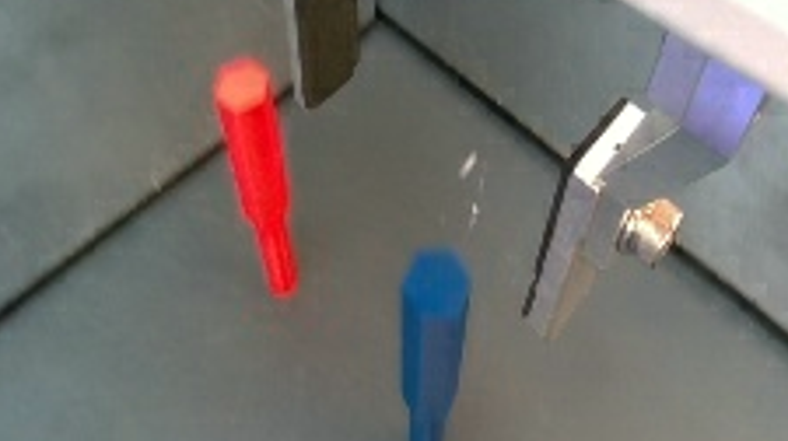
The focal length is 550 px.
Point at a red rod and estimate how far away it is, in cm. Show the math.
Position in the image: (257, 176)
Endpoints: (235, 183), (283, 172)
Size in the image = √((283 − 235)² + (183 − 172)²) = 49 px
Real size ≈ 2.1 cm
Distance from the camera = focal length × real size ÷ size in the image = 550 × 2.1 ÷ 49 = 23.6 cm
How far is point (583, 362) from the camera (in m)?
0.276
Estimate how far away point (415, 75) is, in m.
0.377
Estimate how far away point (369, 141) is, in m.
0.348
